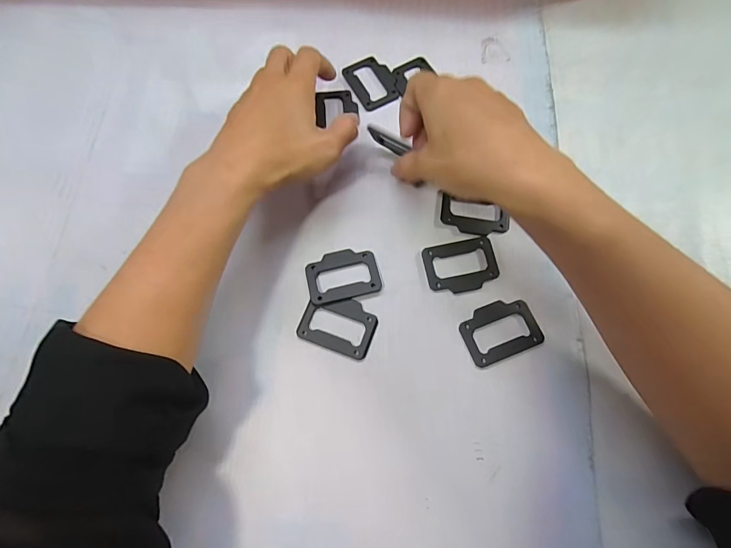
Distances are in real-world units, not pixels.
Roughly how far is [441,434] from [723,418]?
13.9cm

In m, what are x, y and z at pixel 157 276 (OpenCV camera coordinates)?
(-0.106, 0.001, 0.197)

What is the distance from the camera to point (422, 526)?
23.1 cm

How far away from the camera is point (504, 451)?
0.241m

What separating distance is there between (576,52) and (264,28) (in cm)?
28.8

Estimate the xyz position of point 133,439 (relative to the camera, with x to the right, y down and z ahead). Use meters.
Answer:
(-0.106, 0.076, 0.176)

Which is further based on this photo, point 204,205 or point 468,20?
point 468,20

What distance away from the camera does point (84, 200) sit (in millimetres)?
314

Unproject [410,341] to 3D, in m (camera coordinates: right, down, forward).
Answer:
(0.031, 0.046, 0.265)

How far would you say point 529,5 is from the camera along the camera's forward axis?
366 mm

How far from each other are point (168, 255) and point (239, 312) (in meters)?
0.083

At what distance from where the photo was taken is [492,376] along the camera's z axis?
255 millimetres

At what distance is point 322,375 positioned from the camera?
0.260 meters

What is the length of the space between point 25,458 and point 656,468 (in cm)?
33.2

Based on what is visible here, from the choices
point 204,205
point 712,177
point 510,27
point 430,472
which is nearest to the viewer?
point 204,205

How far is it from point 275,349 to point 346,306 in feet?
0.188

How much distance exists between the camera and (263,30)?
0.365 metres

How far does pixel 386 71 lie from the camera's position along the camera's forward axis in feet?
1.121

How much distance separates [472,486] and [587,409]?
0.089m

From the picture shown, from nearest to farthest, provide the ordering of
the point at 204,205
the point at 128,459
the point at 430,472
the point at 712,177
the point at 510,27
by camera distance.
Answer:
the point at 128,459 < the point at 204,205 < the point at 430,472 < the point at 712,177 < the point at 510,27

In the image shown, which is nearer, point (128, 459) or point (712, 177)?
point (128, 459)

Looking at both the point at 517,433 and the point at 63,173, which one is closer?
the point at 517,433

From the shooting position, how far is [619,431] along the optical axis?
0.799 feet
